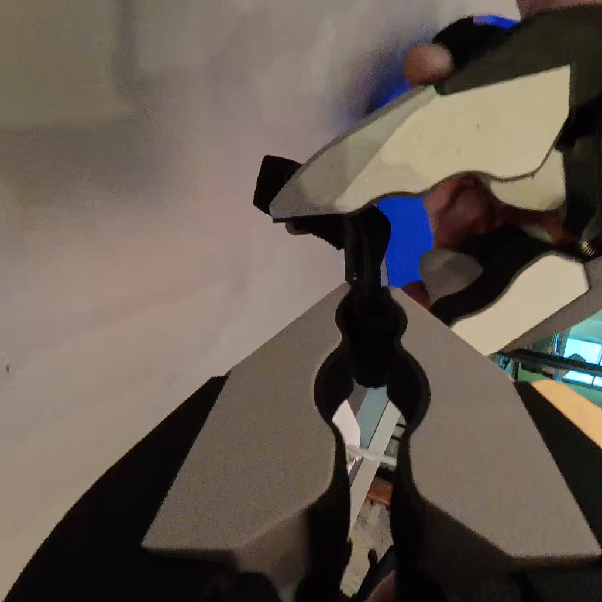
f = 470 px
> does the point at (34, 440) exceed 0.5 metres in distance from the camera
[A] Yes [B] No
B
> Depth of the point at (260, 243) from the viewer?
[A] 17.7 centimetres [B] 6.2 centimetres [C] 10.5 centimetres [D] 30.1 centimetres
D
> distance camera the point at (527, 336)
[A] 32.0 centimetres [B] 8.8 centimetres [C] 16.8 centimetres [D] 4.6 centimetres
C
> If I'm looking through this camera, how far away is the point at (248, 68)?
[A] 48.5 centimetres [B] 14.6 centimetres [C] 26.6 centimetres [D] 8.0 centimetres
C
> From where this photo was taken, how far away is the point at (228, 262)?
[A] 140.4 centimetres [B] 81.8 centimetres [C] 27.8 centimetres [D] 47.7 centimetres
C
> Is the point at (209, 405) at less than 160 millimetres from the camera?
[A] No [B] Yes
B
